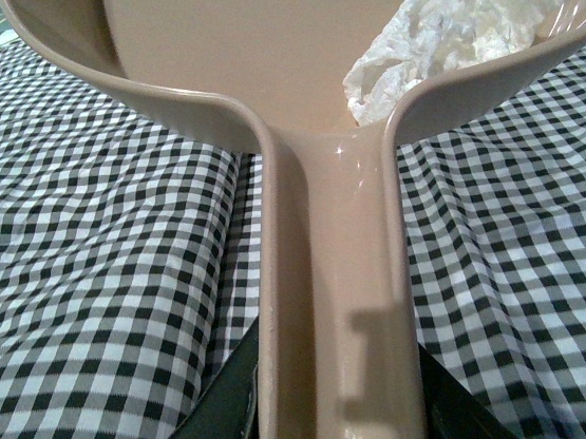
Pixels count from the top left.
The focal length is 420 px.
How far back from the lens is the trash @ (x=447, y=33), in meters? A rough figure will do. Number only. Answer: 0.15
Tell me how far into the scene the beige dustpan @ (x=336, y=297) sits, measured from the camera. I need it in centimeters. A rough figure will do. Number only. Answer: 9
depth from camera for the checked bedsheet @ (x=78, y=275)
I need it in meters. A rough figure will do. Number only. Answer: 0.32
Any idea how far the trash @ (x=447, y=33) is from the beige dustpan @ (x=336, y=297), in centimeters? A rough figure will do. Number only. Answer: 11
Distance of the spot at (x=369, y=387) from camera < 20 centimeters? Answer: Yes
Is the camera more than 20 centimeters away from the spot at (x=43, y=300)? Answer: Yes
